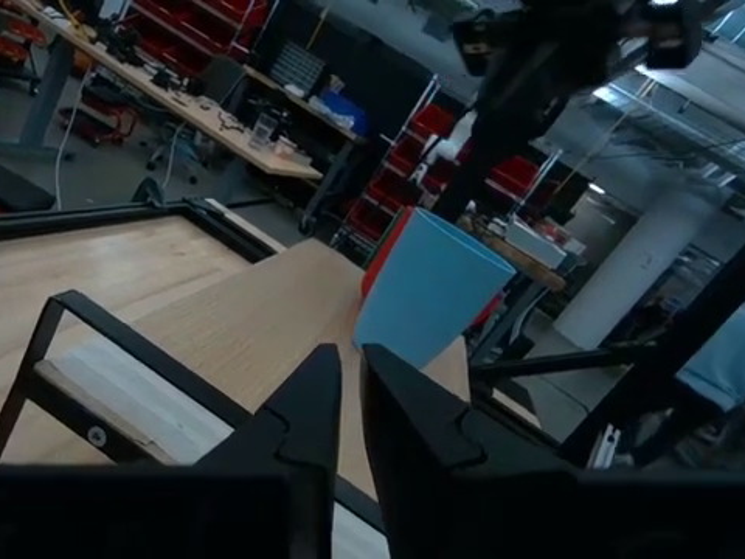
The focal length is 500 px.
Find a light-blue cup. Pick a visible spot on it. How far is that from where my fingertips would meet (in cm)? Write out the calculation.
Where the fingertips would meet: at (354, 371), depth: about 11.0 cm
Light-blue cup: at (444, 274), depth: about 31.9 cm
Forward = object depth - fingertip depth = 31.9 - 11.0 = 20.9 cm
Right of the fingertips: about 7.7 cm
Down from the fingertips: about -2.5 cm
Straight-line distance = sqrt(forward^2 + right^2 + down^2) = sqrt(20.9^2 + 7.7^2 + (-2.5)^2) = 22.4 cm
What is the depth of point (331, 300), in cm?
43.2
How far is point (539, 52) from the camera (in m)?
0.349
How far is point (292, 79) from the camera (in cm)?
408.7
